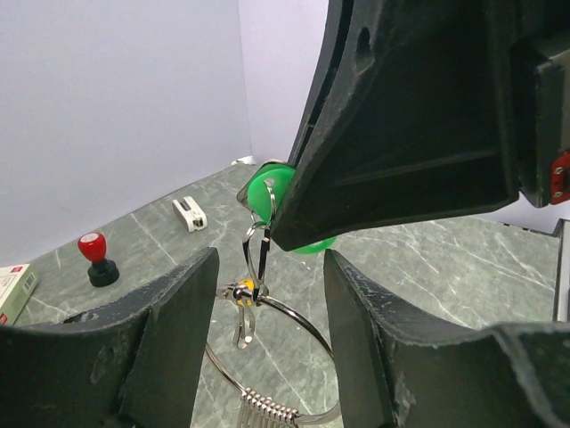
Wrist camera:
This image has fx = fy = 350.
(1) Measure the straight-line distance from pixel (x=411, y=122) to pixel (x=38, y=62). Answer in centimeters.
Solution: Roughly 63.1 centimeters
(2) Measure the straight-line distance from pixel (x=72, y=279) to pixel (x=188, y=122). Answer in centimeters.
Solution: Roughly 41.8 centimeters
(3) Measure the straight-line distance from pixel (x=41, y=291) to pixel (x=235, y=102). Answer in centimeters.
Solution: Roughly 59.3 centimeters
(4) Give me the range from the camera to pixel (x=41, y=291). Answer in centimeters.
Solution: Roughly 50.8 centimeters
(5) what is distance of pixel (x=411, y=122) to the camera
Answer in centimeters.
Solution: Roughly 10.6 centimeters
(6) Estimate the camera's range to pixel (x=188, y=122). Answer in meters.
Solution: Roughly 0.789 meters
